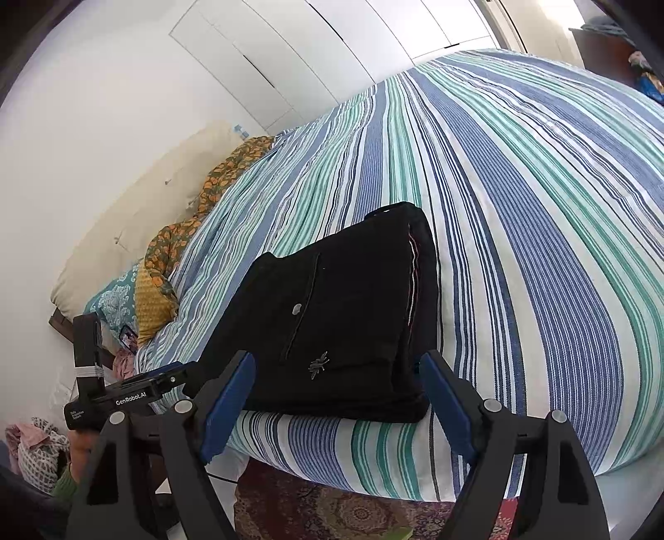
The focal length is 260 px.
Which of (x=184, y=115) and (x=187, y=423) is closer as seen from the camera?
(x=187, y=423)

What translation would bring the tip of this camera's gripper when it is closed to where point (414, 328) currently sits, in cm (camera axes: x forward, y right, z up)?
(2.5, 4.9, 1.0)

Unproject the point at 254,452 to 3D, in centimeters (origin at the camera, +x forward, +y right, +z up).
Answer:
(23.0, -9.1, -18.4)

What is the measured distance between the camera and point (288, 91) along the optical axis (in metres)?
1.83

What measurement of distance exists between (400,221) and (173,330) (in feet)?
2.24

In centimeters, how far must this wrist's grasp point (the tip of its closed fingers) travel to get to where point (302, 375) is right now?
6.1

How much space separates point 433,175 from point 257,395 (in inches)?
13.88

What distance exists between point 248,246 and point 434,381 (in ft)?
1.91

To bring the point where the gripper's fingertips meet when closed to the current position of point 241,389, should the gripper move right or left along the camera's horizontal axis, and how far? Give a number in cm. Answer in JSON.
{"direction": "left", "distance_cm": 4.0}

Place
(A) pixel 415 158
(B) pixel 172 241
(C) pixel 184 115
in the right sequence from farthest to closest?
(C) pixel 184 115, (B) pixel 172 241, (A) pixel 415 158

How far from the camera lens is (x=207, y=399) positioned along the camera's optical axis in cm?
7.7

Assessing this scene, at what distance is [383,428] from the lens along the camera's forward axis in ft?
0.50

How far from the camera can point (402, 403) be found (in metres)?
0.14

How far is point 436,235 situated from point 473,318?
115 millimetres

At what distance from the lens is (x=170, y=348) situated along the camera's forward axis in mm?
543

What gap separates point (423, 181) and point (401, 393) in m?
0.30

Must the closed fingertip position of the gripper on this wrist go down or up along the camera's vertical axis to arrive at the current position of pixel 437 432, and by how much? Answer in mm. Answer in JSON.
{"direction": "down", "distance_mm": 54}

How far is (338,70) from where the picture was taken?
1614 mm

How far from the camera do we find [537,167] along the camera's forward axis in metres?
0.21

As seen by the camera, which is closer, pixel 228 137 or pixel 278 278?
pixel 278 278

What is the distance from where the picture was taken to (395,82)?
36.42 inches

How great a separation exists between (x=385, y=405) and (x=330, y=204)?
401 millimetres

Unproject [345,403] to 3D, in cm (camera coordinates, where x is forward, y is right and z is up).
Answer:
(15.1, 0.6, -7.5)

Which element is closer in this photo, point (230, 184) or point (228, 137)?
point (230, 184)

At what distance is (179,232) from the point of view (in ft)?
2.97

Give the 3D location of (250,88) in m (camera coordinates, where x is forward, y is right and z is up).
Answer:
(1.819, -0.832, 1.920)

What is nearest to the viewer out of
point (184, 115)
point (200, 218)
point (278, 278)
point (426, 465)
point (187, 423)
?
point (187, 423)
